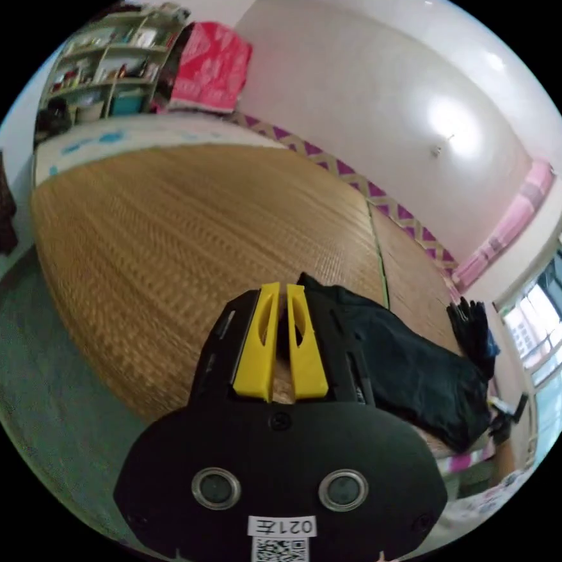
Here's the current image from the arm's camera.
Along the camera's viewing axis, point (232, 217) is 14.2 inches out.
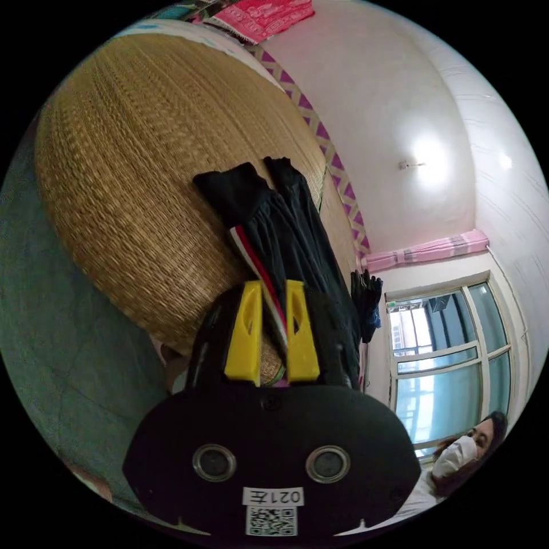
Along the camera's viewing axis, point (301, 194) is 12.8 inches out.
